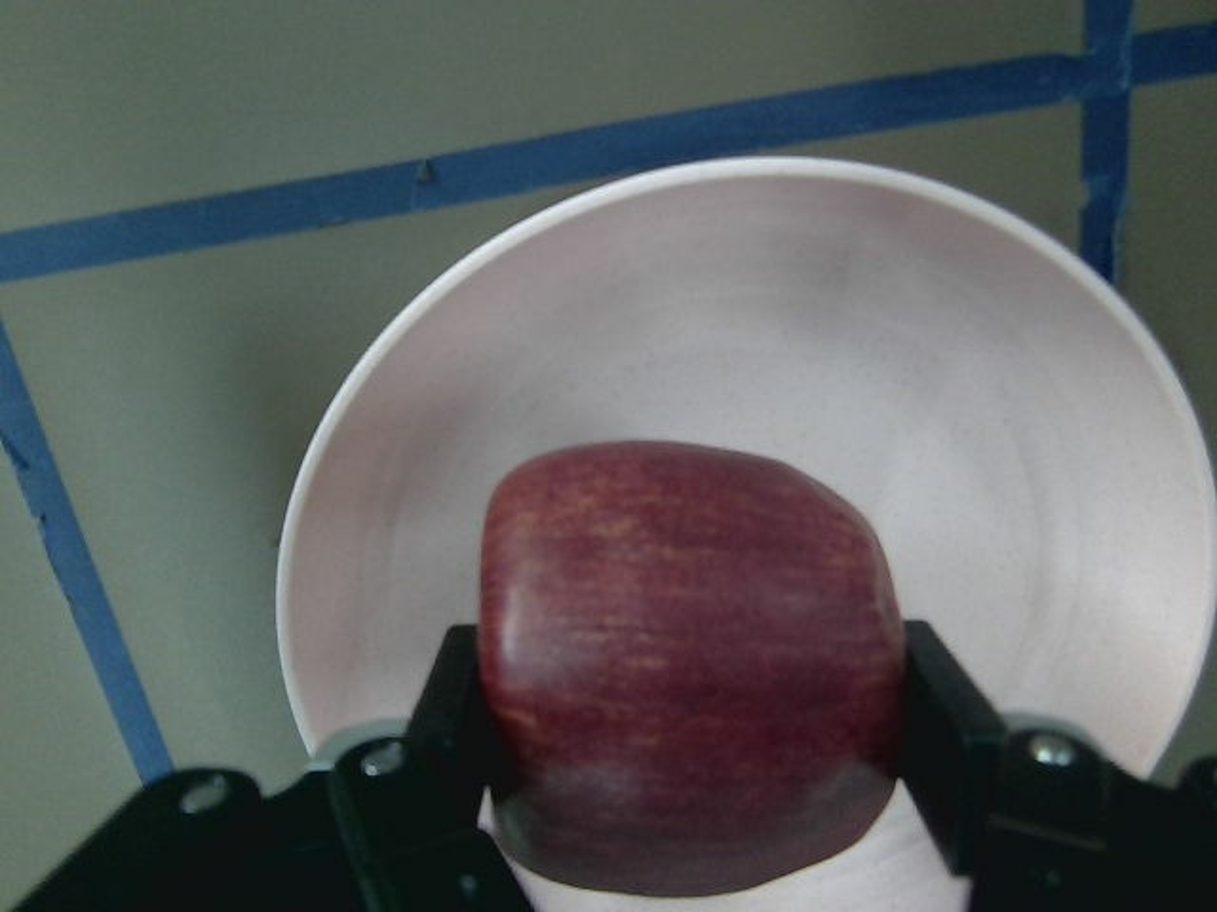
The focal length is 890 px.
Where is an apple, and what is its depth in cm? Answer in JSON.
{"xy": [691, 631], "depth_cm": 12.4}
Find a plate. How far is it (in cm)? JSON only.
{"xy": [847, 322], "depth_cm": 18.4}
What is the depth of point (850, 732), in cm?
12.8
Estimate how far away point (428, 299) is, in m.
0.162
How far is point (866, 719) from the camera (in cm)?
12.9
